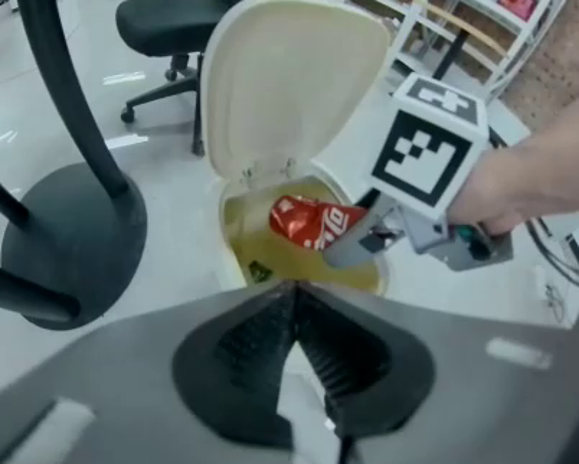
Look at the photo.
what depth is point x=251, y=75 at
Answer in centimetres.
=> 15.9 cm.
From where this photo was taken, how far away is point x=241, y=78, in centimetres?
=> 15.8 cm.
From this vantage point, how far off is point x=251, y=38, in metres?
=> 0.123 m.
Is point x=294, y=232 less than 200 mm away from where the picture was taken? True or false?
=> False.
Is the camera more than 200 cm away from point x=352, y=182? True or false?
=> False.
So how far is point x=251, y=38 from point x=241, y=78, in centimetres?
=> 4.0 cm.
